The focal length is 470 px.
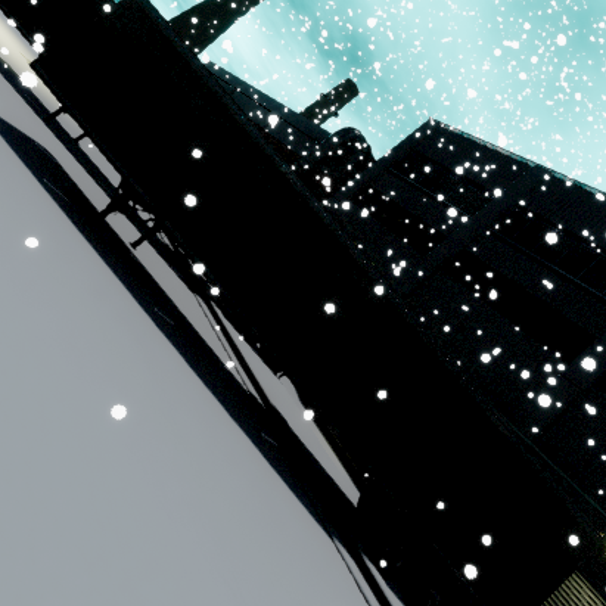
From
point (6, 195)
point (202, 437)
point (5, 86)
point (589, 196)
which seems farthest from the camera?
point (589, 196)

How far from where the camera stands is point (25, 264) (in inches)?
273

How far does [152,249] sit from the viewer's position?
15.7 m

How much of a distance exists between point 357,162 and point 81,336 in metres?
24.0

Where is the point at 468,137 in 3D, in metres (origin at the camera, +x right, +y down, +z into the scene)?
(9.09, -9.05, 24.55)

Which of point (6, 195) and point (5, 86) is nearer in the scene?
point (6, 195)

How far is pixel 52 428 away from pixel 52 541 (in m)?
1.26

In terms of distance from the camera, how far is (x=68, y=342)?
631 cm

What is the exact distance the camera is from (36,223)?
8.48 meters

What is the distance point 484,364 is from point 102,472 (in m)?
15.0

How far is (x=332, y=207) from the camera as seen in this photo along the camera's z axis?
86.0 ft

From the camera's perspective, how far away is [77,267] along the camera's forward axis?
8.60 meters

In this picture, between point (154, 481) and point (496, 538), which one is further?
point (496, 538)

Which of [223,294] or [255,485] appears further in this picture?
[223,294]

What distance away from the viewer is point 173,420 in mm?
7239

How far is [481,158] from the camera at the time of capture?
23193 millimetres

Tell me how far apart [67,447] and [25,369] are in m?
0.95

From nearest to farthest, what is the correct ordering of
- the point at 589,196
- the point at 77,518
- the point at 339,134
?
the point at 77,518 → the point at 589,196 → the point at 339,134

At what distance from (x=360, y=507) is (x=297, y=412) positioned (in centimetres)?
407

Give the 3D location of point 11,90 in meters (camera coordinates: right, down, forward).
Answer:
(-8.43, -6.27, 14.94)

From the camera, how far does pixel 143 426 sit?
6.32 metres

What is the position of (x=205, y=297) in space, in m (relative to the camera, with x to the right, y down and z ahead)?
(-3.13, -0.23, 16.34)

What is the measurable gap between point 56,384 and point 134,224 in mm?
11717
